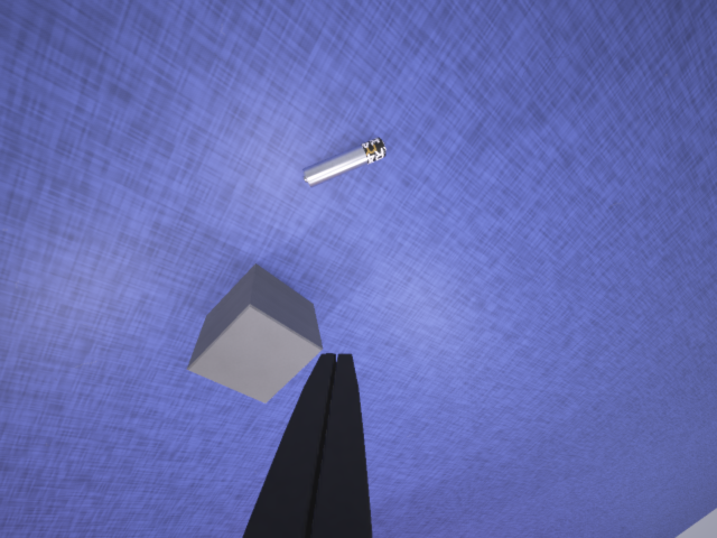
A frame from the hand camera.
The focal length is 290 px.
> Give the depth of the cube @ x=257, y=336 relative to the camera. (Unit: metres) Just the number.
0.137
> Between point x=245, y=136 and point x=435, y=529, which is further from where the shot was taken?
point x=435, y=529
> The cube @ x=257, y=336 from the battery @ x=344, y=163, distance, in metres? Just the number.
0.096
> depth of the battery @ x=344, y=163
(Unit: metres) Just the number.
0.147
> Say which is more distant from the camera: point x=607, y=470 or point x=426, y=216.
point x=607, y=470
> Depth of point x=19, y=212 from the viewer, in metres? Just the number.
0.130
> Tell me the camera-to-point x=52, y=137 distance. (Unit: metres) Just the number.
0.122
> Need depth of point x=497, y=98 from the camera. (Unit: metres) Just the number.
0.162
